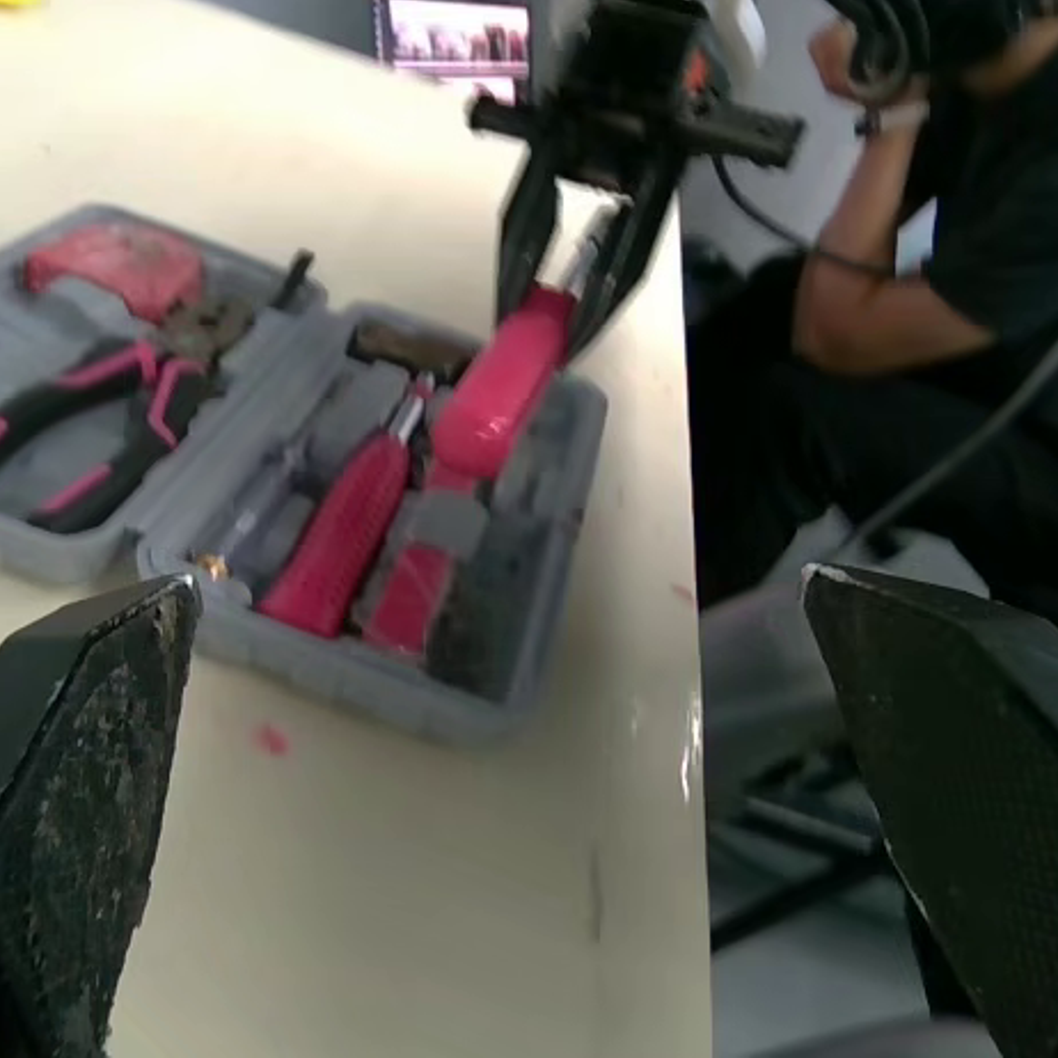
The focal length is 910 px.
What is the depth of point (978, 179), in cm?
88.3
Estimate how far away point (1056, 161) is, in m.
0.819
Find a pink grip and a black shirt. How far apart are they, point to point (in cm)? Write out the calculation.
Pink grip: at (486, 415), depth ~ 24.6 cm
Black shirt: at (1036, 175), depth ~ 82.9 cm
Gap across the image ~ 61.6 cm
Depth gap = 82.9 - 24.6 = 58.3 cm
Total distance = sqrt(gap across the image**2 + depth gap**2) = sqrt(61.6**2 + 58.3**2) = 84.8 cm
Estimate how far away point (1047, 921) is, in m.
0.065
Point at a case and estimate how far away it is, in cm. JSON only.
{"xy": [303, 404], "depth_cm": 32.8}
